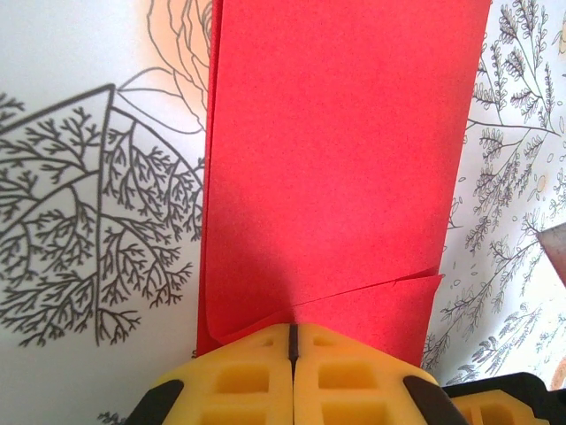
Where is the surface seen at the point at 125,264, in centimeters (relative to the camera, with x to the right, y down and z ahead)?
(-3.1, 1.0, 6.6)

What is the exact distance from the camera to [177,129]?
6.6 centimetres

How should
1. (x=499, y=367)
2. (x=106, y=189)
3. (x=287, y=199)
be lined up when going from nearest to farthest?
1. (x=106, y=189)
2. (x=287, y=199)
3. (x=499, y=367)

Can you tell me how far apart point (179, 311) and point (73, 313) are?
20 millimetres

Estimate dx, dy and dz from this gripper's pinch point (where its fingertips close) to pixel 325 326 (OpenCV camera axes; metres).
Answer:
(0.010, -0.001, 0.008)

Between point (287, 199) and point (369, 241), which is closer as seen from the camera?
point (287, 199)

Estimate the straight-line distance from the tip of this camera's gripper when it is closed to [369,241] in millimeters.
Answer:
37

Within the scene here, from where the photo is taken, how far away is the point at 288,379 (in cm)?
6.3

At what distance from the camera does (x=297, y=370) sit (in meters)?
0.065

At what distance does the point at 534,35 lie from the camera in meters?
0.137

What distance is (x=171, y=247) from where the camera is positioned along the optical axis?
70 mm

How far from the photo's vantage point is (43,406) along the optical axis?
0.206 feet

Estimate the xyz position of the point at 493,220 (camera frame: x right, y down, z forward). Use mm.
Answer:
(92, 3, 152)

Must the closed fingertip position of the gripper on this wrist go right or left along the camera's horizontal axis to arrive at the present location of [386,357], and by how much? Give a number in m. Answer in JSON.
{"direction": "right", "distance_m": 0.019}

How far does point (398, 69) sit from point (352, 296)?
0.221ft

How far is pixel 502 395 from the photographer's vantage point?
122 mm

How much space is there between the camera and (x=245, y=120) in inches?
2.90

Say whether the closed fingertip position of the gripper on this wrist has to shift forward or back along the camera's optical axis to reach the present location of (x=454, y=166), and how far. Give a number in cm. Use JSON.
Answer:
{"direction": "forward", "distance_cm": 2.9}

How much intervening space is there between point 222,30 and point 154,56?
0.048ft

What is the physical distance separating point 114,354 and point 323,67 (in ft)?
0.254

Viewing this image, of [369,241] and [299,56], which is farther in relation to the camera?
[369,241]

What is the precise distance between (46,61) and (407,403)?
0.256 feet

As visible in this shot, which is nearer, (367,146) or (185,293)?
(185,293)

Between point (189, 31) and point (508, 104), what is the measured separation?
0.131 metres

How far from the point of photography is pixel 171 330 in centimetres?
7.4

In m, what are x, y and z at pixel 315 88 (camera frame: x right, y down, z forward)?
(0.007, -0.030, 0.082)

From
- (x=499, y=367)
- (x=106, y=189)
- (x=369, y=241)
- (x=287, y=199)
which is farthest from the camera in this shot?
(x=499, y=367)
